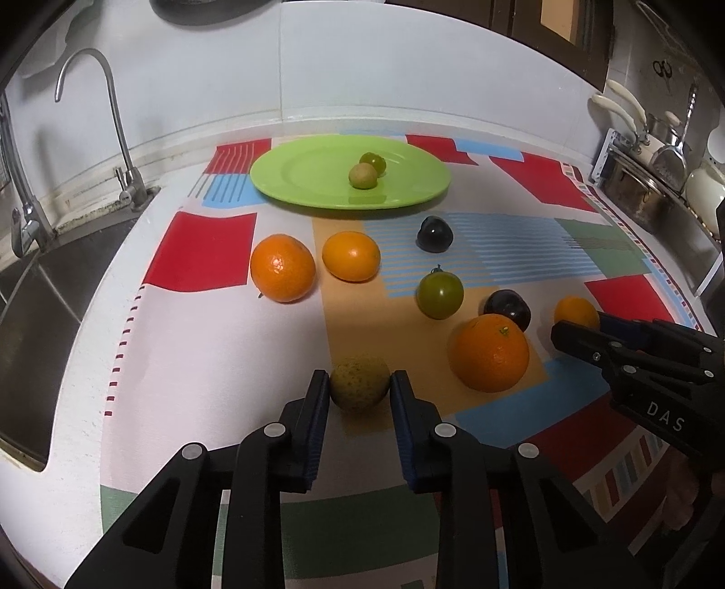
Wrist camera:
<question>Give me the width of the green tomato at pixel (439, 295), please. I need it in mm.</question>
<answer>My estimate is 29 mm.</answer>
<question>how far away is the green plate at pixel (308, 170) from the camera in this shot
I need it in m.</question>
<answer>That's 0.281 m.</answer>
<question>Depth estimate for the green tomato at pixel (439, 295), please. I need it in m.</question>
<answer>Looks like 0.150 m.</answer>
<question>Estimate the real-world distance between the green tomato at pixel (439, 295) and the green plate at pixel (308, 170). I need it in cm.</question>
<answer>About 22.1 cm.</answer>
